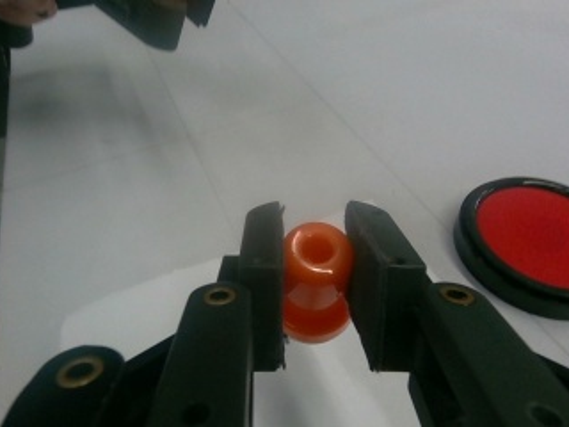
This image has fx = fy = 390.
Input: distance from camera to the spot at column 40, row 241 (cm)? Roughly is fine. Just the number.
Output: 19
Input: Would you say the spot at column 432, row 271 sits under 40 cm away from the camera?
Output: Yes
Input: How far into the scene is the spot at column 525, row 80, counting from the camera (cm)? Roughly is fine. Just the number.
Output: 27
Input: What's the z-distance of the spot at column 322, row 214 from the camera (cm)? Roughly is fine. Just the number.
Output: 19
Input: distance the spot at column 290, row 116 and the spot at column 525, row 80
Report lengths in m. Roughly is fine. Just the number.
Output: 0.17
